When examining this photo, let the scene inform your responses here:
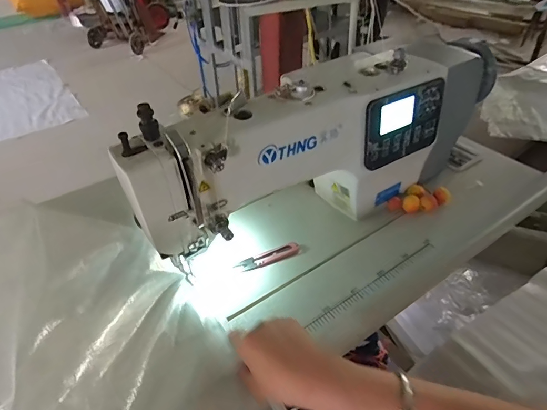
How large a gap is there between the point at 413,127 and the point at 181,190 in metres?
0.34

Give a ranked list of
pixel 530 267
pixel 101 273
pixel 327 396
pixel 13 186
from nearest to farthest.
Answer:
pixel 327 396, pixel 101 273, pixel 530 267, pixel 13 186

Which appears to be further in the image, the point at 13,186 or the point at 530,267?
the point at 13,186

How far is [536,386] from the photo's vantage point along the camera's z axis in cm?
67.5

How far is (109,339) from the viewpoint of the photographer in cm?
40.9

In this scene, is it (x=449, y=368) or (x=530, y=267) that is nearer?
(x=449, y=368)

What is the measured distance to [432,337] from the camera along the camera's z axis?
1.06 metres

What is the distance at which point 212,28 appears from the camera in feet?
5.97

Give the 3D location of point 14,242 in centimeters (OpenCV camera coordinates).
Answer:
(-31.9, 4.6, 46.6)

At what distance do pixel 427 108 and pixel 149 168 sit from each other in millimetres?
388

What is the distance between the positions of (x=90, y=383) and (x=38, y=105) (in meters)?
2.62

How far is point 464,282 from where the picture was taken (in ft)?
3.26

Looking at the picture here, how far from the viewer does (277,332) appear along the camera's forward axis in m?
0.40

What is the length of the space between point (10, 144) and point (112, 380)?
228.3cm

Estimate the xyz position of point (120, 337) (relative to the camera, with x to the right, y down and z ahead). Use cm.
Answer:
(-17.2, 14.9, 42.4)

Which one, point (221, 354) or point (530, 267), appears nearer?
point (221, 354)

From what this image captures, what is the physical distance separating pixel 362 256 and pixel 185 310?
28.0 cm

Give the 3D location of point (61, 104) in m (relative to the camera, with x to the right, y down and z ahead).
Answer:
(-1.318, -0.624, 2.354)

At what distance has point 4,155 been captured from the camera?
2151mm

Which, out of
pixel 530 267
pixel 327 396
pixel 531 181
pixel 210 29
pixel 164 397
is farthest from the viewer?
pixel 210 29

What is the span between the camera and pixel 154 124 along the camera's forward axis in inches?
15.76

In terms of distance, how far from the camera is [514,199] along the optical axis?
740mm

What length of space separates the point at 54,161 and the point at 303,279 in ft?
7.36
